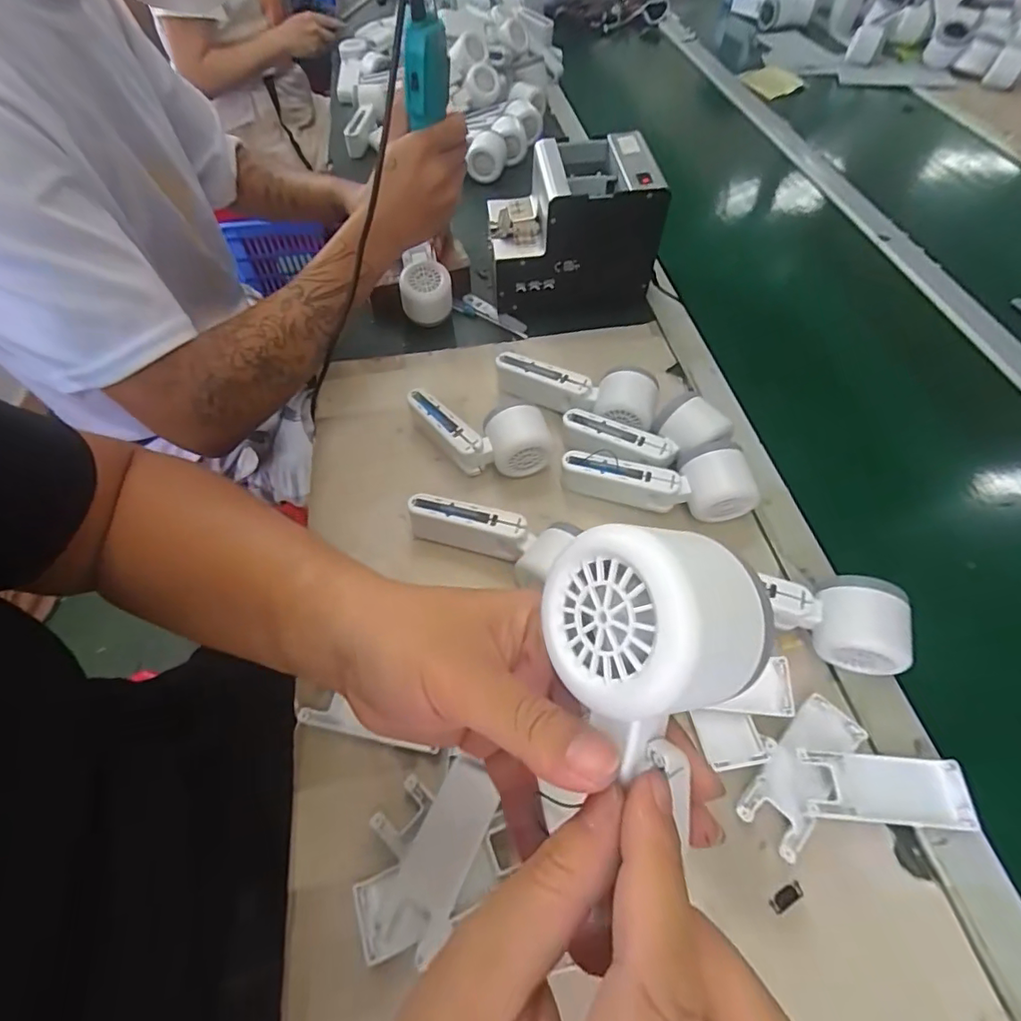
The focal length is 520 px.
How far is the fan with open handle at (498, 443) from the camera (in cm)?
50.5
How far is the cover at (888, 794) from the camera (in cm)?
34.4
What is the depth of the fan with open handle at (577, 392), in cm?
54.1
